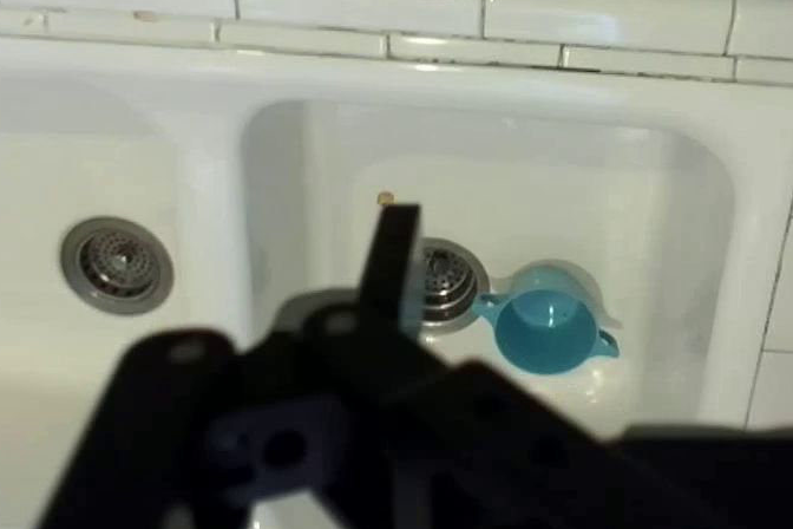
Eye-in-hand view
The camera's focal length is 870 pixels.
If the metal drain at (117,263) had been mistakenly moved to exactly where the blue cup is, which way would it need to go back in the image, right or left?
left
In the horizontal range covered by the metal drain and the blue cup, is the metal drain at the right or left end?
left
